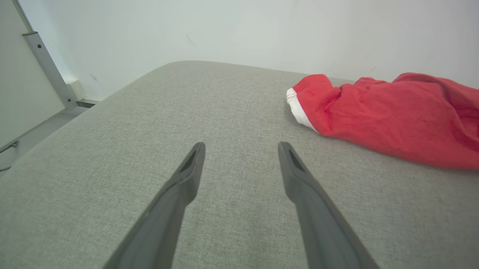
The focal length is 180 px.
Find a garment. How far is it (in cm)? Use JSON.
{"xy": [409, 117], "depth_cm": 20.4}
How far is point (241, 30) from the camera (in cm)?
54.5
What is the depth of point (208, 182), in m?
0.196
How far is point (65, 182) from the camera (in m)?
0.198
